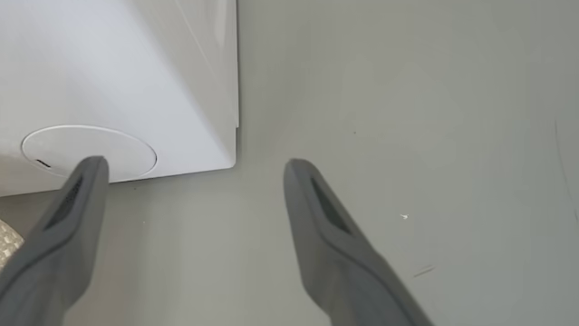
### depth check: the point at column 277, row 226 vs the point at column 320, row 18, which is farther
The point at column 320, row 18

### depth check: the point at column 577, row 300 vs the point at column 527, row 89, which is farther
The point at column 527, row 89

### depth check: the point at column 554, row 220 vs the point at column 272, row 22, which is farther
The point at column 272, row 22

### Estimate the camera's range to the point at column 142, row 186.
41.0cm

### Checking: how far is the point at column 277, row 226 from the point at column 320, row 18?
22.0cm

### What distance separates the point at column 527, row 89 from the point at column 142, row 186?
33.3cm

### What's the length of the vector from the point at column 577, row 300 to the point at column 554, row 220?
5.1cm

